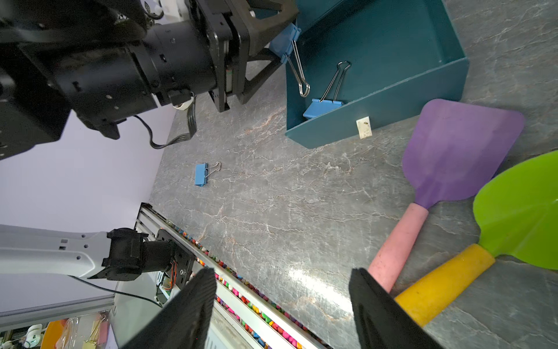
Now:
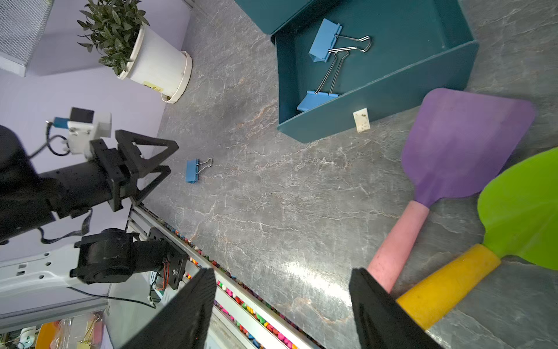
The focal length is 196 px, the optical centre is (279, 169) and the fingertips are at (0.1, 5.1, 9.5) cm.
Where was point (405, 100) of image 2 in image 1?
[405, 109]
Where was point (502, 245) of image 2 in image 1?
[496, 244]
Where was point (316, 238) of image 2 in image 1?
[321, 239]
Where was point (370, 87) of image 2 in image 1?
[372, 97]
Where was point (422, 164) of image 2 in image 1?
[421, 169]
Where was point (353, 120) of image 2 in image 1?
[356, 128]
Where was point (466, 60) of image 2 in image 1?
[459, 74]
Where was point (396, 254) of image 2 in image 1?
[397, 253]
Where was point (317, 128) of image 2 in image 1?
[323, 134]
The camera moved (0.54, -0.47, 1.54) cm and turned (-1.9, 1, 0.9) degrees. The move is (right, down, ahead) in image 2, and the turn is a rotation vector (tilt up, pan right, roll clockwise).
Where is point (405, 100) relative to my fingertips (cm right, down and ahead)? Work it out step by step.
In image 1: (405, 109)
Lens distortion: small
Corrected for the turn = (405, 109) rotated by (1.9, -1, -0.9) degrees = (401, 101)
Disparity in x = 401 - 405 = -4 px, too small to triangulate
Depth ≈ 20.0 cm
Right of the camera ≈ 12.8 cm
Down from the camera ≈ -6.6 cm
From the fingertips = (right, down, depth) - fingertips = (12.8, -6.6, 20.0) - (0.1, 5.1, 9.5) = (12.7, -11.7, 10.5) cm
Between the fingers? no
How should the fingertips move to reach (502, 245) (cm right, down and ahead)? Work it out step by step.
In image 1: (496, 244)
Lens distortion: small
Corrected for the turn = (496, 244) rotated by (1.9, -1, -0.9) degrees = (487, 232)
Disparity in x = 487 - 502 = -15 px
Pixels from centre = 487 - 279 = 208 px
Depth = (focal length · move right - pixels from centre · move ahead) / disparity = (196 · 0.54 - 208 · 1.54) / (-15) = (105.84 - 320.32) / (-15) = -214.48 / (-15) = 14.3 cm
Right of the camera ≈ 16.3 cm
Down from the camera ≈ 5.2 cm
From the fingertips = (right, down, depth) - fingertips = (16.3, 5.2, 14.3) - (0.1, 5.1, 9.5) = (16.2, 0.1, 4.8) cm
Between the fingers? no
